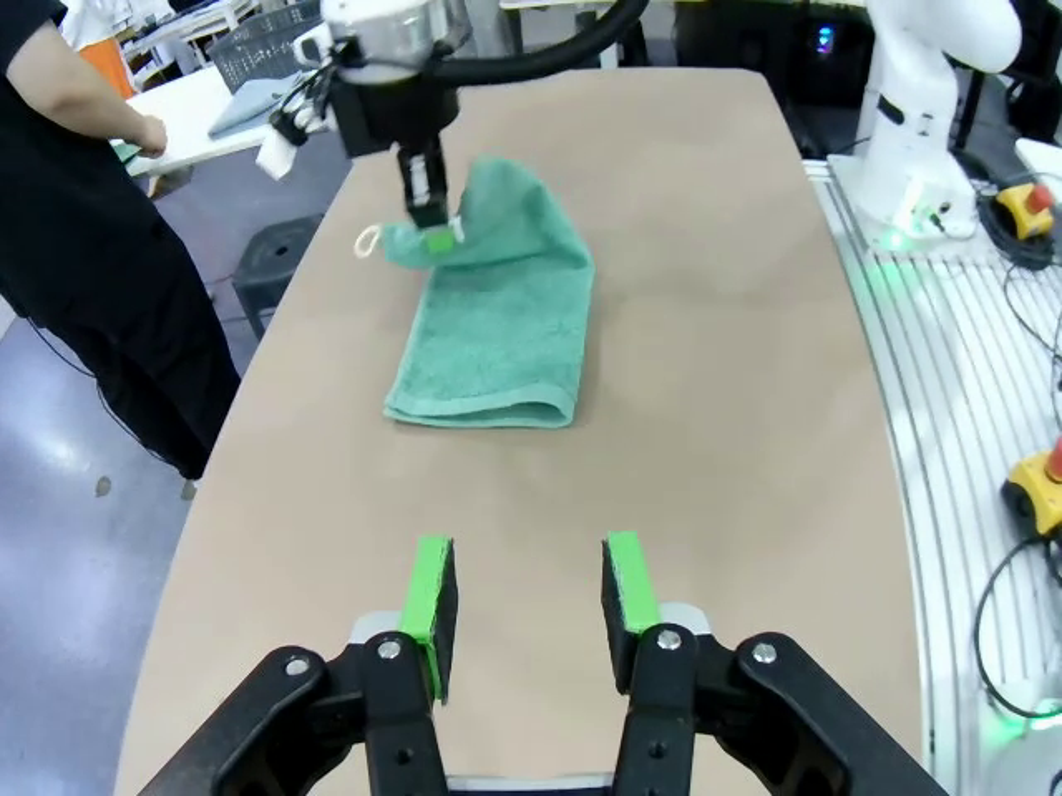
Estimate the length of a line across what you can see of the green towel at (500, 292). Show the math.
Actual span: about 16.6 cm
Endpoints: (423, 292), (589, 292)
Span in the image = 589 - 423 = 166 px
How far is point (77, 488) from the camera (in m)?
1.690
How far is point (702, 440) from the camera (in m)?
0.456
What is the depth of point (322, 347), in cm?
57.7
